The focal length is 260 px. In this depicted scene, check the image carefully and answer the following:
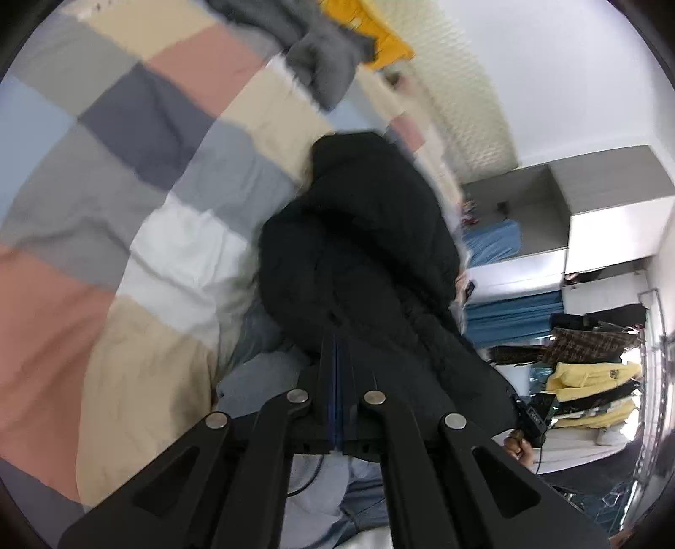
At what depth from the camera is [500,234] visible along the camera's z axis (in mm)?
1268

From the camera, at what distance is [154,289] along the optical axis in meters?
0.211

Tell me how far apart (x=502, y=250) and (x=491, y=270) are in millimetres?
246

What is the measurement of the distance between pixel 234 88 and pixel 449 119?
1.222 metres

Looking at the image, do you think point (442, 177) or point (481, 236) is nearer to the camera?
point (442, 177)

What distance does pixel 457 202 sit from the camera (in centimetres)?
117.3

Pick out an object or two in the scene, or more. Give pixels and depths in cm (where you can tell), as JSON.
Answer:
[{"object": "checked quilt", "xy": [126, 210], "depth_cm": 19.4}, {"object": "grey cabinet", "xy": [608, 186]}, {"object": "grey fleece garment", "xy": [320, 63], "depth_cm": 41.0}, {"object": "long black puffer coat", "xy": [371, 253], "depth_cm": 39.8}]

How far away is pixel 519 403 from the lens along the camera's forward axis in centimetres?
36.8

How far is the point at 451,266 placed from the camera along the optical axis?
0.515 meters

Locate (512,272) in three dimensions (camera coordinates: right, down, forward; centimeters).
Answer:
(129.1, -4.3, 156.2)

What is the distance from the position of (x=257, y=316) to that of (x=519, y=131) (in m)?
1.691

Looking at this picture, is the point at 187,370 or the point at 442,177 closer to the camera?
the point at 187,370

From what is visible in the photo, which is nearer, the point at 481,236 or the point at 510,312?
the point at 481,236

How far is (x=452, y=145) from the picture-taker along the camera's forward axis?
1.241 meters

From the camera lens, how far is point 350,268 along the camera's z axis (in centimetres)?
36.8

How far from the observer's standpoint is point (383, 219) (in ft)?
1.166

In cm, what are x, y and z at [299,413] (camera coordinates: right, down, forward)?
(-1.1, 4.2, 7.3)

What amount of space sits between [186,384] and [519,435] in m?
0.587
